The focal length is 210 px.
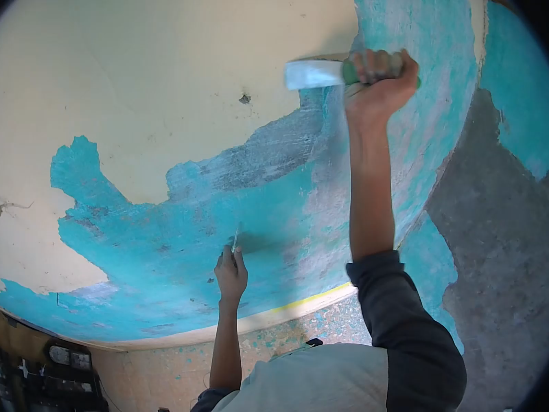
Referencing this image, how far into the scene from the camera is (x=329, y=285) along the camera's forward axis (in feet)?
4.165

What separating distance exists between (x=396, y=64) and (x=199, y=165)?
32.3 centimetres

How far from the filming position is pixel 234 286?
0.457 m

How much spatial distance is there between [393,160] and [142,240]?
64.1cm

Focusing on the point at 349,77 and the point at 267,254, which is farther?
the point at 267,254

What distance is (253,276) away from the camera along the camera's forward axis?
740 mm

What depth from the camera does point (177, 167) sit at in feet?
1.014

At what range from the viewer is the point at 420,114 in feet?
1.267

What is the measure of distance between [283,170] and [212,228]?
0.203m

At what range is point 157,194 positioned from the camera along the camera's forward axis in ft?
1.066

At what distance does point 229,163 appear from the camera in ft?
1.122

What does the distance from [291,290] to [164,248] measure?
0.763m

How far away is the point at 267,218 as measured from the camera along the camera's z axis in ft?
1.624

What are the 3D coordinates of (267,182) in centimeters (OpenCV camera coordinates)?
(-1.3, -4.5, 40.5)

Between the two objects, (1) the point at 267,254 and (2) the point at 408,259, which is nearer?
(1) the point at 267,254

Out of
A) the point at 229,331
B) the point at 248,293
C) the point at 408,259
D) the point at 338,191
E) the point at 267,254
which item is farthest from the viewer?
the point at 408,259

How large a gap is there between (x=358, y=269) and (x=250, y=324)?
1.419 metres

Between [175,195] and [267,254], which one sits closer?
[175,195]

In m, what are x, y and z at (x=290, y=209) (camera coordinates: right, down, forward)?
(0.038, 0.009, 0.498)

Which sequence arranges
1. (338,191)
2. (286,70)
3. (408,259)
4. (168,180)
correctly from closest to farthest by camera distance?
(286,70) < (168,180) < (338,191) < (408,259)

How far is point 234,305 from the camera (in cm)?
45.6

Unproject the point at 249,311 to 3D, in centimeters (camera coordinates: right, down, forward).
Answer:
(-13.5, 61.1, 110.8)

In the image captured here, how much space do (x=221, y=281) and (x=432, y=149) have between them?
718mm
